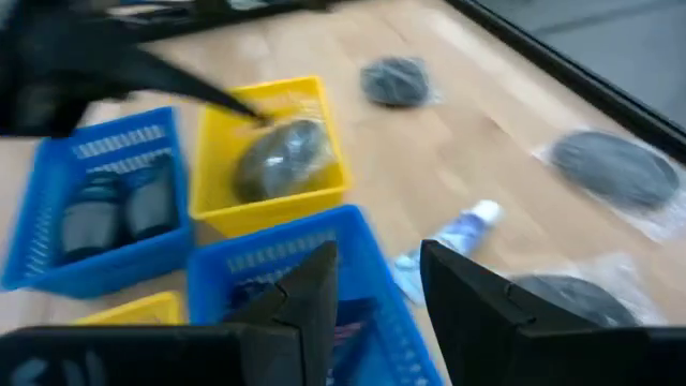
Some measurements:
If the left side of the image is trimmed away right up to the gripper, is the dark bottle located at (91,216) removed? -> yes
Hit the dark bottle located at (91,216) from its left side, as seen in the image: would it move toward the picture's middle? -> yes
